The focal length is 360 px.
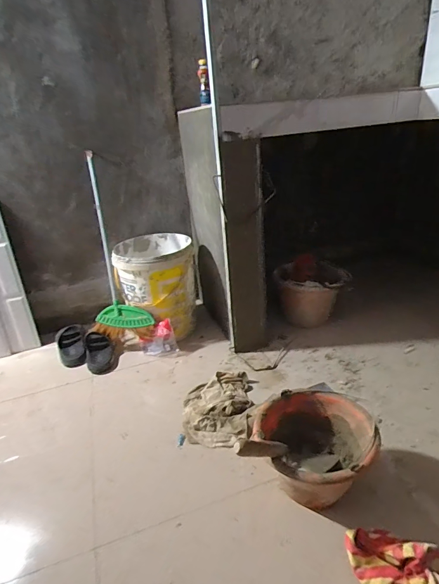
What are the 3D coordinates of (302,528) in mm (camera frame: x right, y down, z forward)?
(174, 493, 752)

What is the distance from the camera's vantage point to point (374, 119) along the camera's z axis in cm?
123.0

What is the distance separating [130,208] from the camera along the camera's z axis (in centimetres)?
141.3

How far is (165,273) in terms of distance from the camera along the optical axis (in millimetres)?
1257

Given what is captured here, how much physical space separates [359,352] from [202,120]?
0.92 meters

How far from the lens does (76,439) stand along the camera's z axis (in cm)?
101.8

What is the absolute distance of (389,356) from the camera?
47.82 inches

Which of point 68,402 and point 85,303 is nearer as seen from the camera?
point 68,402

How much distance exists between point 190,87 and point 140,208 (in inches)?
19.80

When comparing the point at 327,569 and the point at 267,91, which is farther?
the point at 267,91

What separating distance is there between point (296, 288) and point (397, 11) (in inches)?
48.71

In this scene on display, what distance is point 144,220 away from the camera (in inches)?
57.50

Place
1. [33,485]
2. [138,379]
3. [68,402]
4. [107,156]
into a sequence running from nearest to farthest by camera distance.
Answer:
[33,485]
[68,402]
[138,379]
[107,156]

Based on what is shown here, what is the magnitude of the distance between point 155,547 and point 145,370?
1.971 feet

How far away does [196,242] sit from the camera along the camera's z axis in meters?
1.56

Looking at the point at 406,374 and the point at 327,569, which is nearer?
the point at 327,569

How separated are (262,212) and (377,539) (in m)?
0.87

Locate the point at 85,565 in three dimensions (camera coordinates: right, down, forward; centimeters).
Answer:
(-26.0, 53.2, 70.1)

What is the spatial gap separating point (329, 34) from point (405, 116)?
542 millimetres

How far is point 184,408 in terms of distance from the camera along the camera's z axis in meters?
1.04

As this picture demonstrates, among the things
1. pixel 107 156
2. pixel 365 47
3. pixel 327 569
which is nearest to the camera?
pixel 327 569

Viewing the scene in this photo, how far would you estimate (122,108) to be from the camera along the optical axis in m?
1.34

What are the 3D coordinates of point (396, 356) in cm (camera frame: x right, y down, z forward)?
(59.2, 21.8, 121.2)
